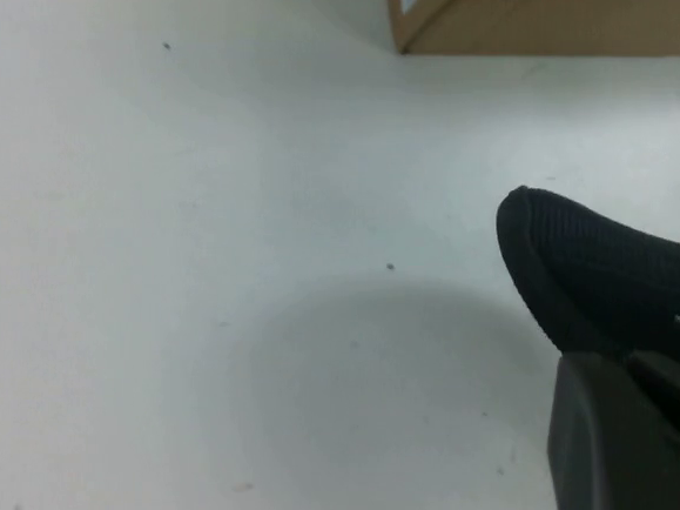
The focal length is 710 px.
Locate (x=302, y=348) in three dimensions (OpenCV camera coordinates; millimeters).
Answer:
(-18, 46, 348)

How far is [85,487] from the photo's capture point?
30.2 centimetres

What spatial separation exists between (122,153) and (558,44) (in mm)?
260

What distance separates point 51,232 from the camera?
1.048 ft

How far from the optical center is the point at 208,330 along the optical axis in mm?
334

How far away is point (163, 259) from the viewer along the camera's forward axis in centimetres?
33.4

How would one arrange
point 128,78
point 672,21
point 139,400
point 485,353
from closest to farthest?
point 139,400 → point 128,78 → point 485,353 → point 672,21

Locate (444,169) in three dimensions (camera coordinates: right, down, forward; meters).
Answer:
(0.059, -0.048, 0.400)

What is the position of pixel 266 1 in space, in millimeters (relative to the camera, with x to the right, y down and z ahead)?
(-39, -135, 383)

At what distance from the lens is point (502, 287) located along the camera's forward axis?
0.397 m

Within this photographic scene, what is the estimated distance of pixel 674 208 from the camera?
1.488 ft

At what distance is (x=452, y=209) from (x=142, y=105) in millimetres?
172

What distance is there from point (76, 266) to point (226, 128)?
3.90 inches

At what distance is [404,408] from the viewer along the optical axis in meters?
0.360

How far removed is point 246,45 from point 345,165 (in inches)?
3.17

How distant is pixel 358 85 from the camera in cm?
39.2

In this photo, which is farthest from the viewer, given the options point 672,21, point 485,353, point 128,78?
point 672,21

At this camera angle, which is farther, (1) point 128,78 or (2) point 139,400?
(1) point 128,78

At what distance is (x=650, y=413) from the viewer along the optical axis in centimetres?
9.0

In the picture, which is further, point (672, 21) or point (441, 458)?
point (672, 21)

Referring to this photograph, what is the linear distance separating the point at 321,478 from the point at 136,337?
0.356ft

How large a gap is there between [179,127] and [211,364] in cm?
11.7

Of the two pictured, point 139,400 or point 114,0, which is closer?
point 139,400
